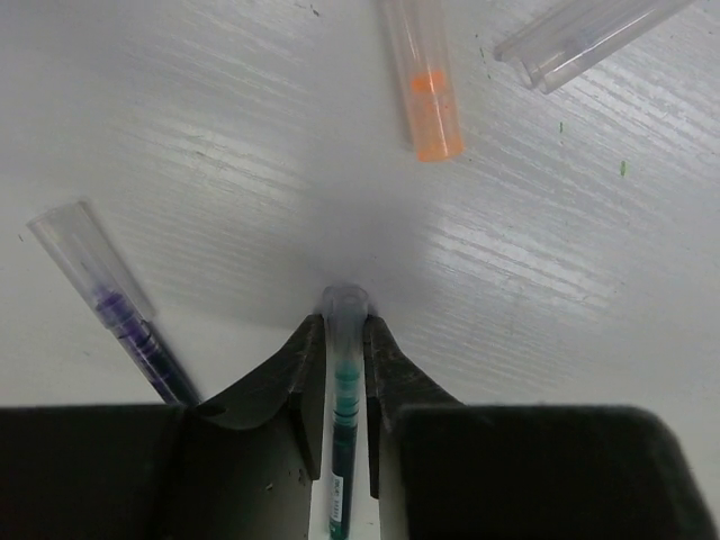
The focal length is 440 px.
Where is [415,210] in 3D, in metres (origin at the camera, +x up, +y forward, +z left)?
(0.019, 0.128, -0.015)

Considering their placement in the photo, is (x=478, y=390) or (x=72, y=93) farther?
(x=478, y=390)

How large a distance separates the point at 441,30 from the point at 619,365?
0.125m

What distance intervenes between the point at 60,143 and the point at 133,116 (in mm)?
24

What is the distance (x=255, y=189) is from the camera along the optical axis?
0.415ft

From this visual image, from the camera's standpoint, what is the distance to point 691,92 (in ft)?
0.362

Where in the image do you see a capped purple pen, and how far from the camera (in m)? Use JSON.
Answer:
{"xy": [129, 326], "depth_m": 0.148}

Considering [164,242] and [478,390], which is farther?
[478,390]

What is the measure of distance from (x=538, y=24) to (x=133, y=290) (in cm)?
14.0

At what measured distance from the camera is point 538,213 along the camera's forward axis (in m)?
0.127

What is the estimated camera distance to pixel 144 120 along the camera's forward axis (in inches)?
4.64

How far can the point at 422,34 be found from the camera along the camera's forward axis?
106 mm

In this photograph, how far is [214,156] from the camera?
0.122 metres

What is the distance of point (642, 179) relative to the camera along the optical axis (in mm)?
122

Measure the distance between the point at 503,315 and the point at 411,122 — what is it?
0.230 ft

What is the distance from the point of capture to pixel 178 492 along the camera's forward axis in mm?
37

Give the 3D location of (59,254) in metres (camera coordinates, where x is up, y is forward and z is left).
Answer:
(0.007, 0.138, 0.097)

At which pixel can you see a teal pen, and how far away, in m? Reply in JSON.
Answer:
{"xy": [340, 451], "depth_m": 0.169}

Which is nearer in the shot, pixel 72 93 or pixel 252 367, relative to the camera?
pixel 72 93
